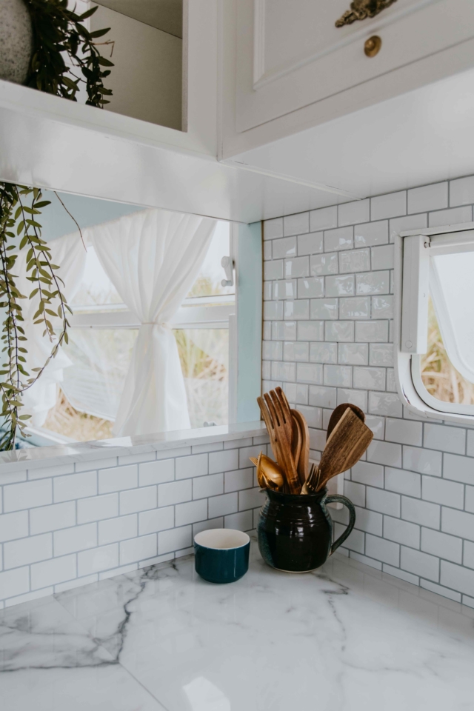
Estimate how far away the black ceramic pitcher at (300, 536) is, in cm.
113.7
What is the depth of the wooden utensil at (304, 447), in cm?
122.1
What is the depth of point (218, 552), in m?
1.084
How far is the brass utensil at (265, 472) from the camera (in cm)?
119.5
